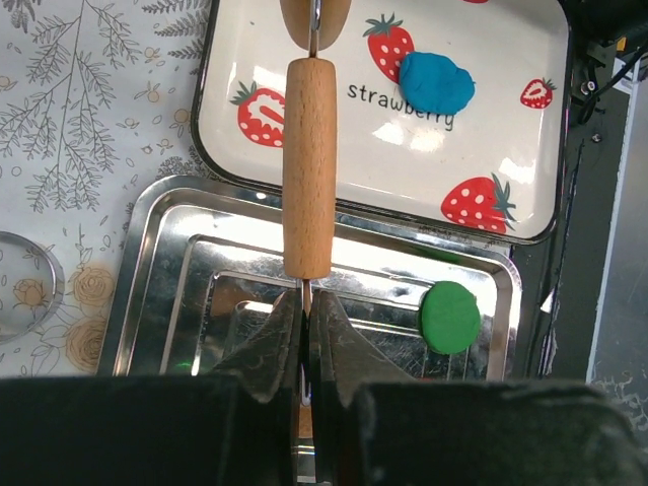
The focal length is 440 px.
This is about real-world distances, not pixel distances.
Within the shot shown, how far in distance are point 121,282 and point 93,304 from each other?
2.5 cm

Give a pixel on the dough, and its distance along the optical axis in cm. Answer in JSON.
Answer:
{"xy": [436, 82], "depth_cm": 39.5}

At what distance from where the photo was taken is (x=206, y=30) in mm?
343

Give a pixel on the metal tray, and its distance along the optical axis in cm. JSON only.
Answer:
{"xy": [171, 202], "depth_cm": 32.6}

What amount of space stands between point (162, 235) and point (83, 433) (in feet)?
1.022

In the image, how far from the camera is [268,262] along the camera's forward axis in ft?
1.143

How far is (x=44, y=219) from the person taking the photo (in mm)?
299

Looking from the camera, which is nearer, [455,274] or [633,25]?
[455,274]

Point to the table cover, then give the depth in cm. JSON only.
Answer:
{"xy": [41, 112], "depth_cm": 30.2}

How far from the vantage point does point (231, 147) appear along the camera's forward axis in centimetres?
34.2

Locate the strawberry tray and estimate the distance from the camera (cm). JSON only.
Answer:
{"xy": [496, 132], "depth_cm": 43.0}

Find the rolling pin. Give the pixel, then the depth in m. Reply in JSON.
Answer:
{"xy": [308, 166], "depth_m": 0.140}

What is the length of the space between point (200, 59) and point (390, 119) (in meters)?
0.168

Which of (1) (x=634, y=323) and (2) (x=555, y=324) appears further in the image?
(1) (x=634, y=323)

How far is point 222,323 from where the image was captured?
1.095 feet

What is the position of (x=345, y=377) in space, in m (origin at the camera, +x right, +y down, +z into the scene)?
(0.004, 0.023, 0.075)

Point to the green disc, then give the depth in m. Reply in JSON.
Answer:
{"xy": [449, 317], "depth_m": 0.394}

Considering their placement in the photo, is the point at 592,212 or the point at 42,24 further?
the point at 592,212

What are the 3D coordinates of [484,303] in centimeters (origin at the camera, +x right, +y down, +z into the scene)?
(15.2, 5.8, 41.3)

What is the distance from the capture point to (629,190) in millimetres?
483

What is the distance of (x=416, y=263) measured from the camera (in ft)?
1.284

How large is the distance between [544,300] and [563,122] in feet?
0.607

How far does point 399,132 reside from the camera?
0.393 metres
